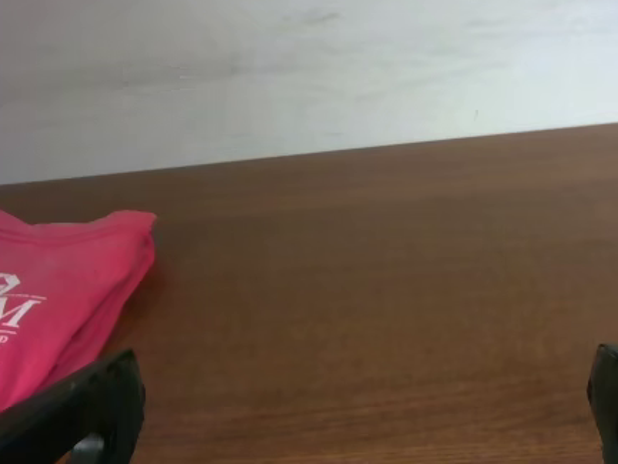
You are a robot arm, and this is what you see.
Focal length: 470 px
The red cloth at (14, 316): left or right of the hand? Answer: Left
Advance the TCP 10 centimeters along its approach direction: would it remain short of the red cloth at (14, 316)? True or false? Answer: True
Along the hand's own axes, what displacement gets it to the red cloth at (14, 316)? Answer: Left 23.6 centimeters / down 12.7 centimeters / forward 17.0 centimeters
